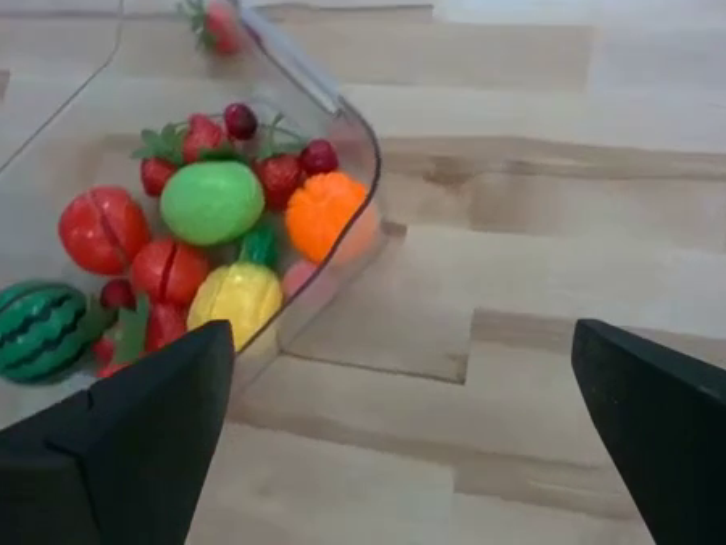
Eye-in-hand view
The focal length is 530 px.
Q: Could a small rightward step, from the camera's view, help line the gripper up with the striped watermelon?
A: no
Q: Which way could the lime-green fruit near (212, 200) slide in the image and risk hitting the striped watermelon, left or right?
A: left
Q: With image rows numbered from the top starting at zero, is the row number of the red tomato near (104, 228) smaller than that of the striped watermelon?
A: yes
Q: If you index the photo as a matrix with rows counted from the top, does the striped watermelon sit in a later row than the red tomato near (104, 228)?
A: yes
